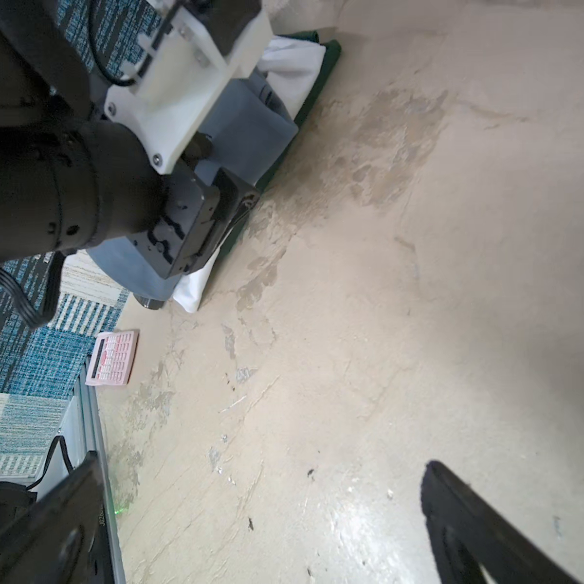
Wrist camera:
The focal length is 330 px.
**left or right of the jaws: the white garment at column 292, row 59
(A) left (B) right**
(B) right

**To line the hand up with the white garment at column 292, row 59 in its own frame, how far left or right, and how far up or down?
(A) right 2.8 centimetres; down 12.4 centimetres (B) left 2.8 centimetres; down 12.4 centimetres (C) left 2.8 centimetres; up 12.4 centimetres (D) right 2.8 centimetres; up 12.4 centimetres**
(D) right 2.8 centimetres; up 12.4 centimetres

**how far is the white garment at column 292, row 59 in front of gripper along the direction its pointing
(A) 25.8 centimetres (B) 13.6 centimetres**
(A) 25.8 centimetres

